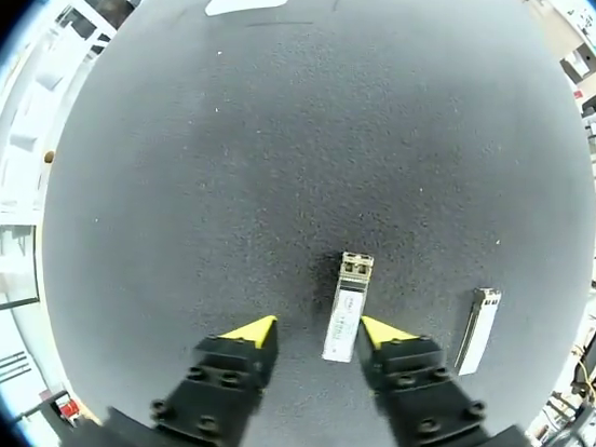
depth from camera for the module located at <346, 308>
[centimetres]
Approximately 10.2 centimetres.

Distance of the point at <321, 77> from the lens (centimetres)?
Approximately 11.9 centimetres.

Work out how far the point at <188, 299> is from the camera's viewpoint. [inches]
Approximately 4.8 inches.

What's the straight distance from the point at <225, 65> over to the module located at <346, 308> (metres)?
Approximately 0.174 metres.

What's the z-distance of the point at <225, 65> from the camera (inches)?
Approximately 5.0 inches.

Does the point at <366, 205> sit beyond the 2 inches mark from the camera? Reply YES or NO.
YES.

